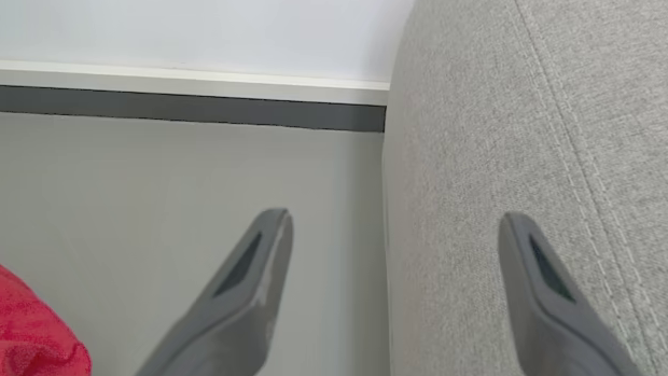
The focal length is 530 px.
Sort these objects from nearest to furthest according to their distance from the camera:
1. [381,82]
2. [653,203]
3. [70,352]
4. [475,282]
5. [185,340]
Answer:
[185,340]
[653,203]
[475,282]
[70,352]
[381,82]

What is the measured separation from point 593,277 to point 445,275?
2.79 inches

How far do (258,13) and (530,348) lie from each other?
0.525 meters

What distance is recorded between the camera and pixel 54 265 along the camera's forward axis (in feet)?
1.696

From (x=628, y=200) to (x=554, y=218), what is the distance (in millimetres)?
24

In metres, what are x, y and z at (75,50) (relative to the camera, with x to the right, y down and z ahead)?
(-0.274, -0.147, 0.596)

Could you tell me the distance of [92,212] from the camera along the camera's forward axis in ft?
1.839

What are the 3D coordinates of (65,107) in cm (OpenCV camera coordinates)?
(-30.9, -9.4, 64.7)

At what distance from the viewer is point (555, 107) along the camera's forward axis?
0.192 meters

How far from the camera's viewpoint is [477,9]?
264mm

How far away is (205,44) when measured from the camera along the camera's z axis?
58.3 centimetres

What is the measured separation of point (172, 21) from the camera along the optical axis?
1.850 feet

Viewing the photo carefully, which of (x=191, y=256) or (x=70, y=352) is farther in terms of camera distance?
(x=191, y=256)

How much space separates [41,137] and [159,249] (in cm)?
21.7

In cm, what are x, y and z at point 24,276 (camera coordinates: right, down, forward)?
(-27.9, 8.0, 50.8)

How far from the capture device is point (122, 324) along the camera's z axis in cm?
47.9

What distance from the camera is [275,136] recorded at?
2.125 feet

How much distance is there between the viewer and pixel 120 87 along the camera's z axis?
61.4 cm

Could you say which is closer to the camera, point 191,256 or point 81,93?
point 191,256

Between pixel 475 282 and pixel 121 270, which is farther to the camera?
pixel 121 270

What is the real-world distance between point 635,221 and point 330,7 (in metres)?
0.449

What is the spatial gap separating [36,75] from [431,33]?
483 millimetres

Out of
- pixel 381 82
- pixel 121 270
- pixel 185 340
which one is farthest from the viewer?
pixel 381 82
